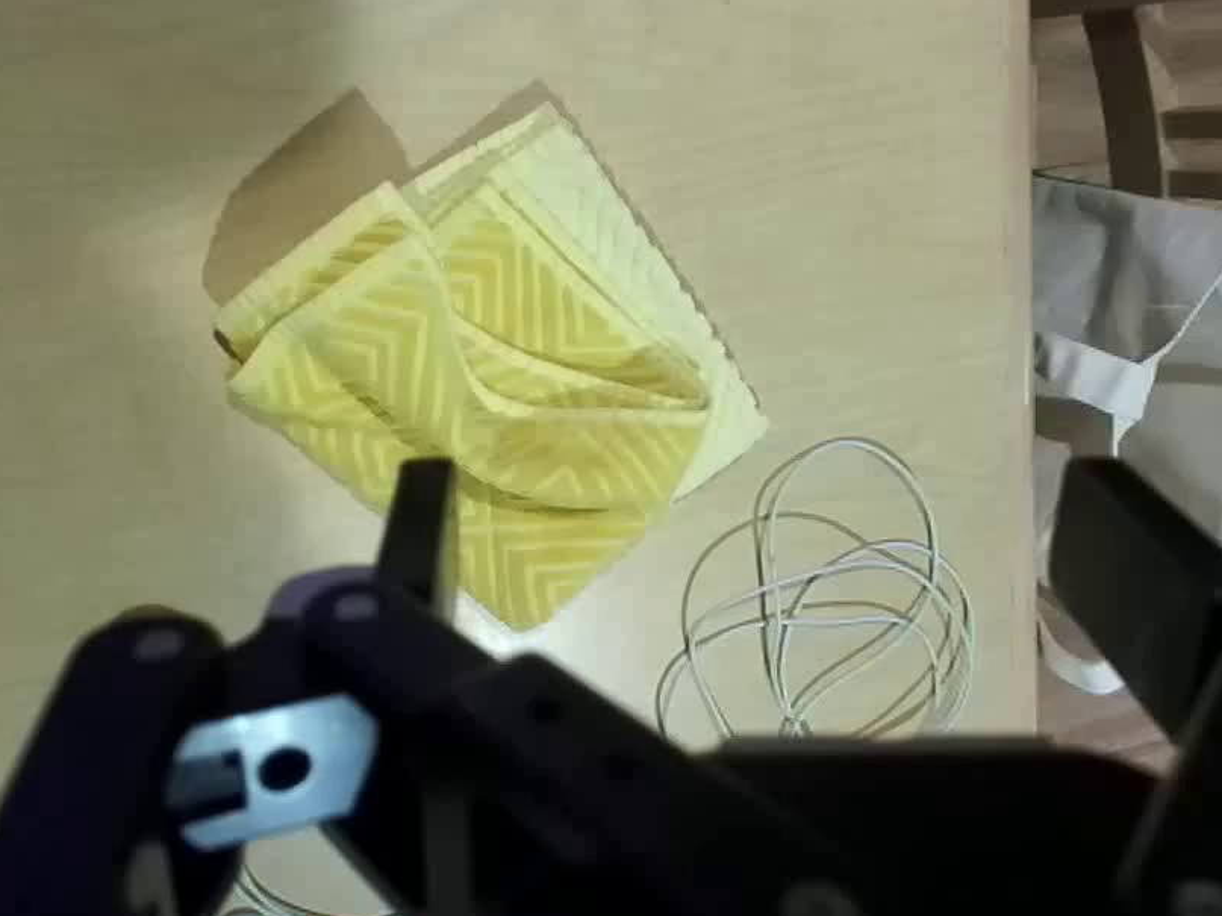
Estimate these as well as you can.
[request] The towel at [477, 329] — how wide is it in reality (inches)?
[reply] Roughly 7.4 inches.
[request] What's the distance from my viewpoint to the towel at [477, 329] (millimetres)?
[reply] Looks like 526 millimetres.
